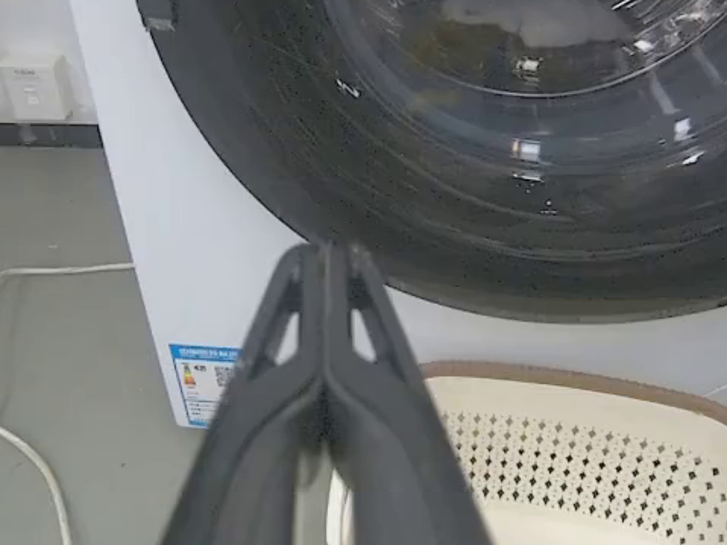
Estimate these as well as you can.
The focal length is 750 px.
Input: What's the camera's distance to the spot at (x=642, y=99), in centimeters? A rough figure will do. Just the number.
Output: 47
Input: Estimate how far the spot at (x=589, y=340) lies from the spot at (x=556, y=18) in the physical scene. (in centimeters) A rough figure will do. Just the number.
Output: 25
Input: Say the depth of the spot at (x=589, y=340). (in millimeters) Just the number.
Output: 579
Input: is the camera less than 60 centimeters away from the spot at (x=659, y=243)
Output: yes
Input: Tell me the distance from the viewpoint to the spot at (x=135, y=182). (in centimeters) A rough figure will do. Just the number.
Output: 52
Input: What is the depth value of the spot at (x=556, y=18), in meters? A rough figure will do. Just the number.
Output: 0.46
